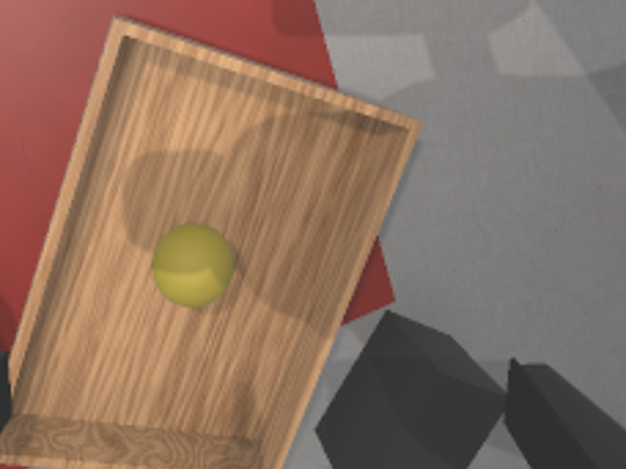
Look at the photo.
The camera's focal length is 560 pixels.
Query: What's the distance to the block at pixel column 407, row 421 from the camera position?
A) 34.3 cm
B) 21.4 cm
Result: A
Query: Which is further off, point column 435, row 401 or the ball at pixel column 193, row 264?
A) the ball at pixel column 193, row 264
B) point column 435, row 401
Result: B
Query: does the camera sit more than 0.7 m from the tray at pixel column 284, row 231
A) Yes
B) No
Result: B
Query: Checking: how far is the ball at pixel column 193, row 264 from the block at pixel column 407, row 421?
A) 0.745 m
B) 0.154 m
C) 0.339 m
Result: B
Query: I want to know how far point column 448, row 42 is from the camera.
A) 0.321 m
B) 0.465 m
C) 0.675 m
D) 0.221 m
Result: A
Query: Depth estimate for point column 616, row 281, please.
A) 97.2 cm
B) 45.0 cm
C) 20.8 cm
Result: B
